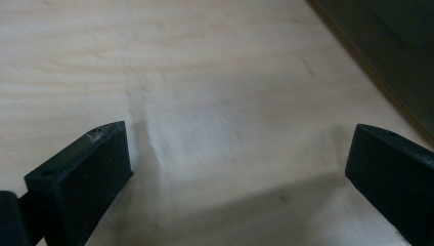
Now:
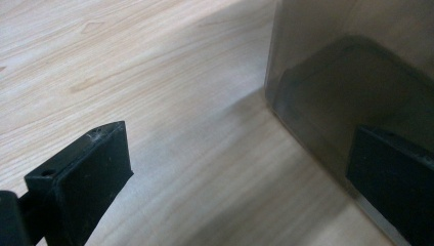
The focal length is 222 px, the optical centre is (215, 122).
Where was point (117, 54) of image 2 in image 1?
out of view
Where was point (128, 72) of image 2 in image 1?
out of view
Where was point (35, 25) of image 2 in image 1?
out of view
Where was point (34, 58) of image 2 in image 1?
out of view
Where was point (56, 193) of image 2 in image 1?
on the gripper
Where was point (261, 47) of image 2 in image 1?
out of view
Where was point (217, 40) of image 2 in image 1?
out of view
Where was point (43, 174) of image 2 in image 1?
on the gripper
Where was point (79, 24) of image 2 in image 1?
out of view
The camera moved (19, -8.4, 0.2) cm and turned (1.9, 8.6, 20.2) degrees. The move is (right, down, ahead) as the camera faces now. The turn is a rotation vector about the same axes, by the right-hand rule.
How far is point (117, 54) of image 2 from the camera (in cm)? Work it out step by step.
Match in image 1: out of view, so can't triangulate
Estimated depth ≈ 18.2 cm
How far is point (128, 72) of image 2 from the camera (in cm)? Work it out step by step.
Match in image 1: out of view, so can't triangulate
Estimated depth ≈ 17.4 cm
